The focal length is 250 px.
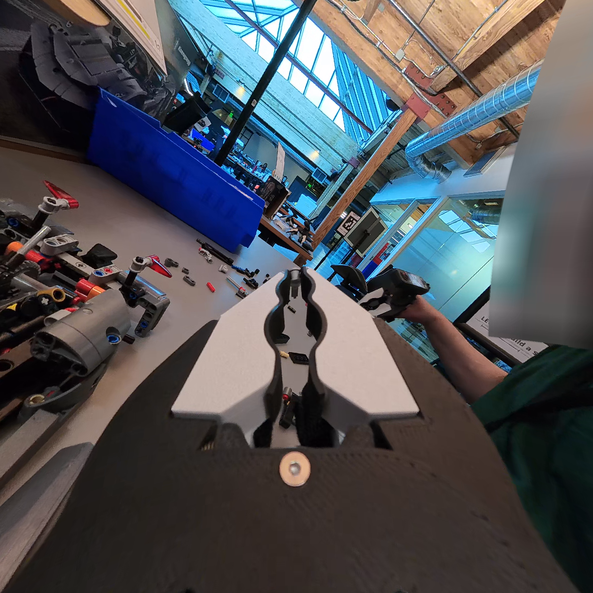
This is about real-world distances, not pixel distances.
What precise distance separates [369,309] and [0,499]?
657 mm

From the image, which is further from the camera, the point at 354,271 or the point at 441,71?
the point at 441,71

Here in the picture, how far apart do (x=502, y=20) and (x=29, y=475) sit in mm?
3804

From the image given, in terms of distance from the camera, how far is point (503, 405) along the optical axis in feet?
1.018

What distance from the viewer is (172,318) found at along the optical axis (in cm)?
22.7

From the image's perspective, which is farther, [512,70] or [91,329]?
[512,70]

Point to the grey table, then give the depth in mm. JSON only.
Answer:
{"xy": [134, 221], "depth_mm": 329}

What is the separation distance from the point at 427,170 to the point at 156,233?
16.827 ft

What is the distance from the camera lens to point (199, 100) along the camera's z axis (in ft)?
6.500

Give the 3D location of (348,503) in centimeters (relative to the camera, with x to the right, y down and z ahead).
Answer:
(0.9, 3.7, 4.5)

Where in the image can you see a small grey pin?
[294,284]

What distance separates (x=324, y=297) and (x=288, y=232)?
1926mm

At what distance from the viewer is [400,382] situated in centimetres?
7.1

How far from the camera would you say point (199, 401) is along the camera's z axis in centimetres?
6.6

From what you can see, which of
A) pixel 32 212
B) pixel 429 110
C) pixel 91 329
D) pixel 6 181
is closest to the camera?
pixel 91 329

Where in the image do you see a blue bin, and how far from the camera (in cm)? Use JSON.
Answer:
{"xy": [176, 182], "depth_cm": 41.3}

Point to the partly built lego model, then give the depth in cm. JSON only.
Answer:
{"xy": [67, 324], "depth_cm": 10.7}

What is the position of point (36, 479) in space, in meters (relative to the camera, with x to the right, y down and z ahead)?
(-0.102, 0.072, 0.098)

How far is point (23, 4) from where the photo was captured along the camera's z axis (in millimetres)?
239

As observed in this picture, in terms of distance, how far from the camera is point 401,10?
2580mm

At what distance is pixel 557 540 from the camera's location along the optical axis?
8.06 inches
